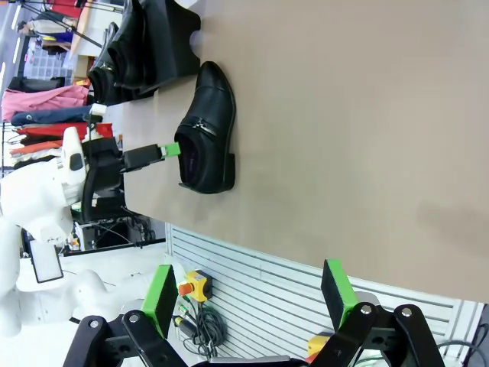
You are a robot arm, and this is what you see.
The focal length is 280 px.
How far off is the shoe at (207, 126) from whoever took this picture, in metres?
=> 0.495 metres
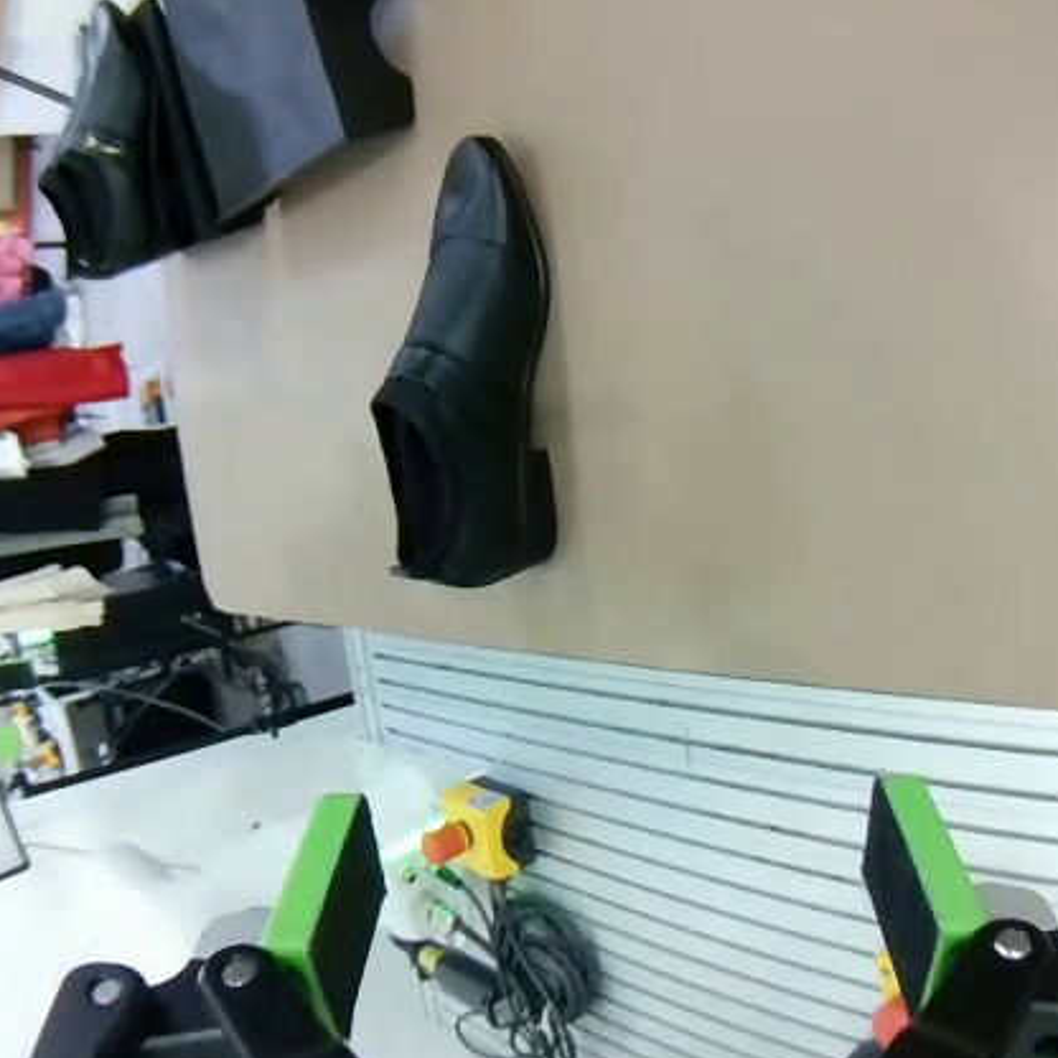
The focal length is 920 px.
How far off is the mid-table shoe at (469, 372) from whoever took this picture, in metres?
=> 0.506 metres
